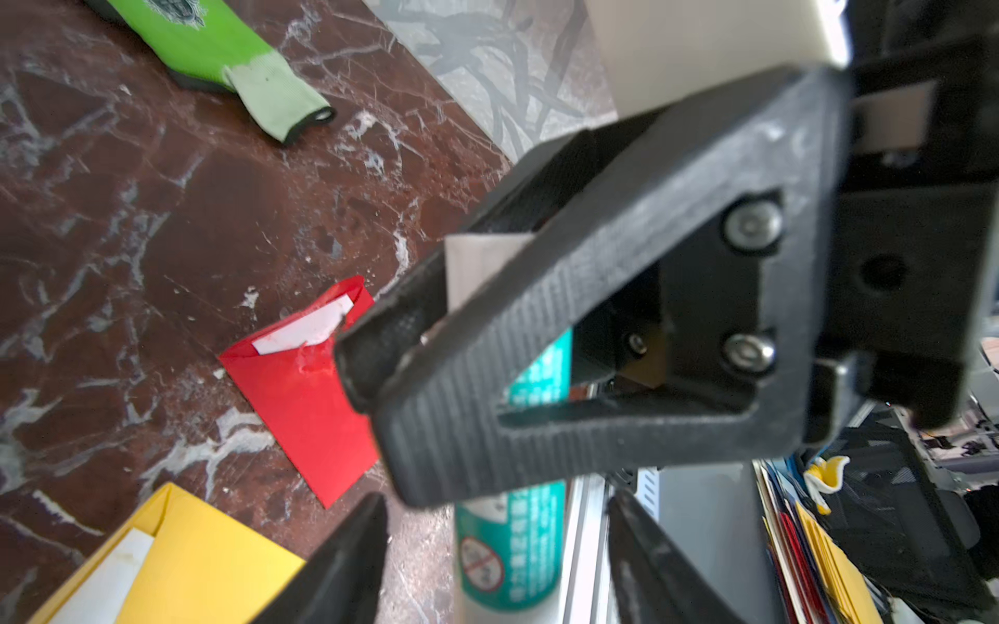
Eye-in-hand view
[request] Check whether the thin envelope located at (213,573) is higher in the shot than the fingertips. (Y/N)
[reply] N.
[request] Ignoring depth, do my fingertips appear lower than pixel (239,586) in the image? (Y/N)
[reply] N.
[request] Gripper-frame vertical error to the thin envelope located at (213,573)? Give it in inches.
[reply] Down 4.0 in.
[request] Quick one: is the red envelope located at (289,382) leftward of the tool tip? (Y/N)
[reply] Y.
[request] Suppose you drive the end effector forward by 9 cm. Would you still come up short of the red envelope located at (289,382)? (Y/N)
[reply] Y.
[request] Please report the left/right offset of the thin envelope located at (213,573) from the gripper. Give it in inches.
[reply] Left 5.6 in.
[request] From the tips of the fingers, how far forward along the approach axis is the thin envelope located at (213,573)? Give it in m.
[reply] Approx. 0.039 m.
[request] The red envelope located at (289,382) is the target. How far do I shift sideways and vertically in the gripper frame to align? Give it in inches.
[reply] Left 5.4 in, then down 2.2 in.
